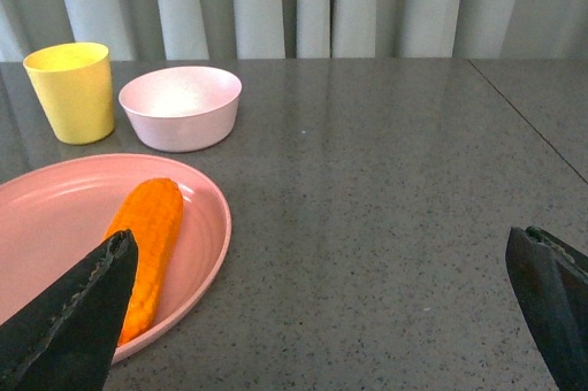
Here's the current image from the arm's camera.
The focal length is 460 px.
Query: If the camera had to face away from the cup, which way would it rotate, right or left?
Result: Right.
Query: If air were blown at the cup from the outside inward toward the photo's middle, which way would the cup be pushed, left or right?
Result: Right.
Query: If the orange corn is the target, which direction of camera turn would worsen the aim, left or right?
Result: Right.
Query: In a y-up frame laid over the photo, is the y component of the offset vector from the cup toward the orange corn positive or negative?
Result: Negative.
